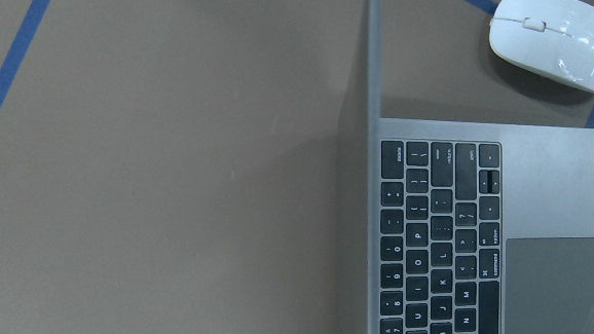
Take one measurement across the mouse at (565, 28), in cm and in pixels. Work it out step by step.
True size ≈ 6.0 cm
Opposite edges: (547, 77), (577, 0)
Size in the image = √((577 − 547)² + (77 − 0)²) = 83 px
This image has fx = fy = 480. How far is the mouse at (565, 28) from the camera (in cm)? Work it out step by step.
Depth = focal length × true size ÷ size in the image = 480 × 6.0 ÷ 83 = 34.7 cm
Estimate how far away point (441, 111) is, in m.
0.359
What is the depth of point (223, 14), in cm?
33.4
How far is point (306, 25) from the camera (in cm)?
34.3
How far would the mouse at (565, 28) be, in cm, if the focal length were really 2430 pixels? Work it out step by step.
Depth = focal length × true size ÷ size in the image = 2430 × 6.0 ÷ 83 = 175.7 cm
